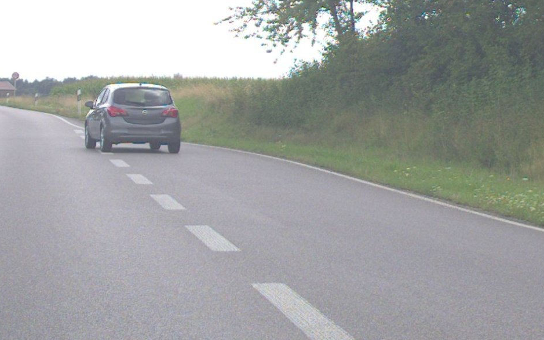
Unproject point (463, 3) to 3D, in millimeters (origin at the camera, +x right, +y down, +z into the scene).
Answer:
(4851, -4197, 50082)

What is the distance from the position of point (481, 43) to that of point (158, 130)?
1141cm

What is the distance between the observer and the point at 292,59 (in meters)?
61.7

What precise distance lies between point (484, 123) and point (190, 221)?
2285 centimetres

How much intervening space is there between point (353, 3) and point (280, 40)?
4475 millimetres

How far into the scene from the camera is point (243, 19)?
6122 cm

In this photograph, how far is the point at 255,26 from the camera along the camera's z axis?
61475mm

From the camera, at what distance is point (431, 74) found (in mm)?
50945

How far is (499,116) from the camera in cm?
4433

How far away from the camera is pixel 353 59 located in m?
54.5

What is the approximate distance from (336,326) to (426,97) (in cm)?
3585

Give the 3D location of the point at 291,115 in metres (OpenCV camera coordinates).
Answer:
(0.56, -1.55, 56.87)

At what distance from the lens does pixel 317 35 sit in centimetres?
6170

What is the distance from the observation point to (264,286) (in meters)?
14.8

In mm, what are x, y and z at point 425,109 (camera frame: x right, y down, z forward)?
(3856, -1504, 49700)

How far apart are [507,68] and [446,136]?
405cm

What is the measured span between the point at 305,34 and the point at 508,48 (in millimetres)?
14030

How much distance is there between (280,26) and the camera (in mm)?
60945
